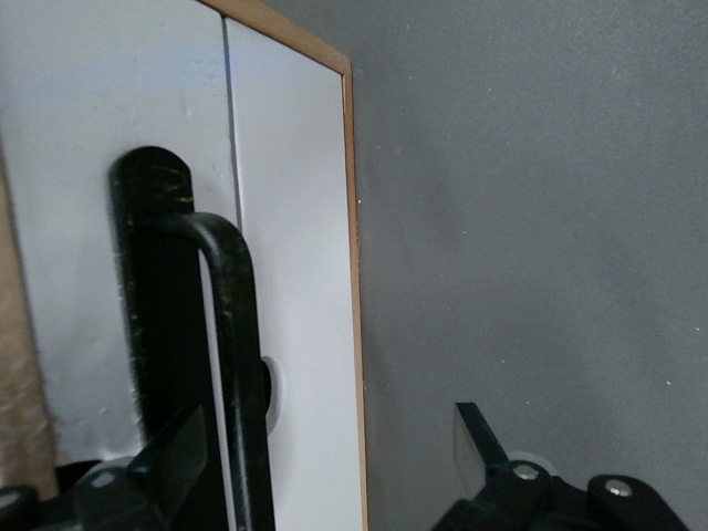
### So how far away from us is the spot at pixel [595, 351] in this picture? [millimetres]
around 239 millimetres

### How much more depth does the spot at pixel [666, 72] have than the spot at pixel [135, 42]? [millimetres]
around 77 millimetres

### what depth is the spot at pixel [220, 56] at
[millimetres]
around 162 millimetres

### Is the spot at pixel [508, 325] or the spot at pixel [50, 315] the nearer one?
the spot at pixel [50, 315]

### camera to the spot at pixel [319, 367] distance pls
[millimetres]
around 247 millimetres

